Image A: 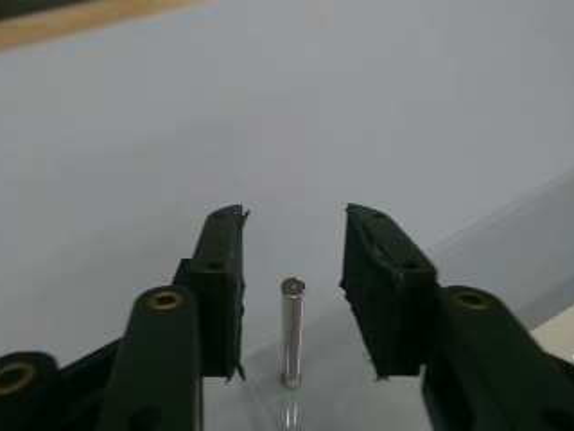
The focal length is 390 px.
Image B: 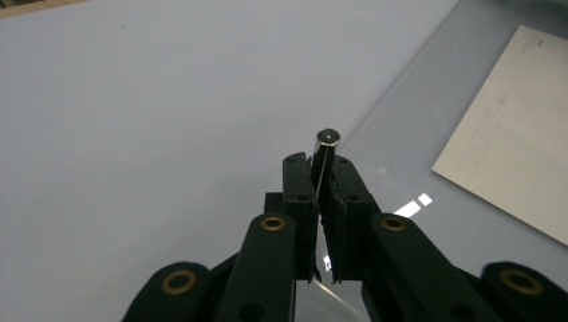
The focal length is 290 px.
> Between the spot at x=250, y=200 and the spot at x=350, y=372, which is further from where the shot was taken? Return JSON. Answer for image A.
{"estimate": "spot at x=250, y=200"}
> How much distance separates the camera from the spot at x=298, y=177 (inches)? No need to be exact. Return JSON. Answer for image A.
{"estimate_in": 8}
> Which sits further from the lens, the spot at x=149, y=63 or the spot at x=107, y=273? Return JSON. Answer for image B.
{"estimate": "spot at x=149, y=63"}
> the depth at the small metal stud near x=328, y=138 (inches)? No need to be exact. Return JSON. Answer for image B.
{"estimate_in": 3}
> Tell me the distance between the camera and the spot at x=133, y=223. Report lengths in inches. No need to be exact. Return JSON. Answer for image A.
{"estimate_in": 7}
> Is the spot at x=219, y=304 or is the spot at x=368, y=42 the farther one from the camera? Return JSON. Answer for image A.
{"estimate": "spot at x=368, y=42"}
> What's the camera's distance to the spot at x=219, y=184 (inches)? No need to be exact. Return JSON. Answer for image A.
{"estimate_in": 8}
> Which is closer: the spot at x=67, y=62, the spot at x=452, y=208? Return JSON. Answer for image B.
{"estimate": "spot at x=452, y=208"}
